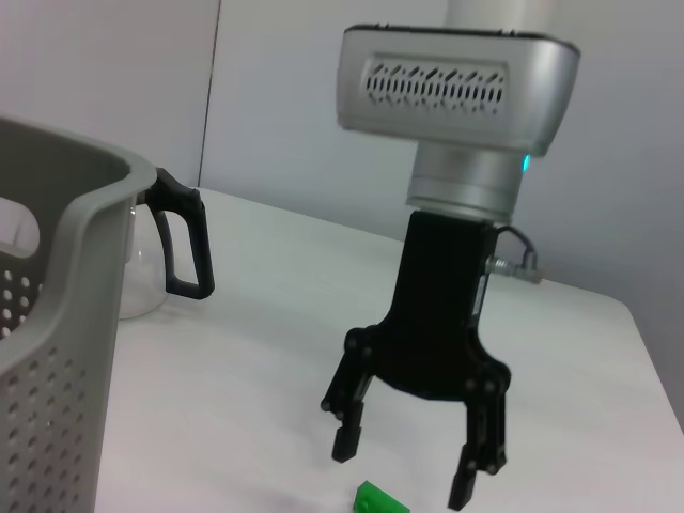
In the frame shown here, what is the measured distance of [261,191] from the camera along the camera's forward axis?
0.92 metres

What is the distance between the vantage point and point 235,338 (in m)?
0.54

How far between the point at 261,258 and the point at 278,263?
0.02 m

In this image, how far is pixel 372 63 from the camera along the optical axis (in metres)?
0.28

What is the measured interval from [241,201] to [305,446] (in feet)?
1.67

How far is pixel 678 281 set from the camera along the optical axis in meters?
0.86

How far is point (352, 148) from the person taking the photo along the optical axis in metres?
0.87

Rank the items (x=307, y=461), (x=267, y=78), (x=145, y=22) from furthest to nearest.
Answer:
(x=267, y=78) → (x=145, y=22) → (x=307, y=461)

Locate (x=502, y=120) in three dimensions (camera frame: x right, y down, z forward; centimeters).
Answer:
(6.8, -5.7, 26.4)

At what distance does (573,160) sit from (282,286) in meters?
0.43

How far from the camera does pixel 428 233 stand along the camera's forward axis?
31.5 centimetres

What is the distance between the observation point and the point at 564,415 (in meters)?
0.53

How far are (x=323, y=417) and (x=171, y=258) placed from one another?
191 mm

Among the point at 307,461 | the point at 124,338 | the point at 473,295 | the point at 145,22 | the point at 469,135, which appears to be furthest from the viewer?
the point at 145,22

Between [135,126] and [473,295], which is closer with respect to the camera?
[473,295]

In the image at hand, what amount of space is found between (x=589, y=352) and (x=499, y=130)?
1.488ft

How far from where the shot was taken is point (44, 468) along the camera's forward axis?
239 mm

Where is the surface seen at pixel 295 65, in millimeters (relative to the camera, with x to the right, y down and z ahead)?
(-51, -254, 848)

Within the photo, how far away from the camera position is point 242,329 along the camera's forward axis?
1.814ft

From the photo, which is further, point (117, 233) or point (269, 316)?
point (269, 316)

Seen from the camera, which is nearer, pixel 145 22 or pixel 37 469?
pixel 37 469

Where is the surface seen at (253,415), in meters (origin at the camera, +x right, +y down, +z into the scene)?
(-0.056, 0.106, 0.447)

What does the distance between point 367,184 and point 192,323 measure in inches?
16.09
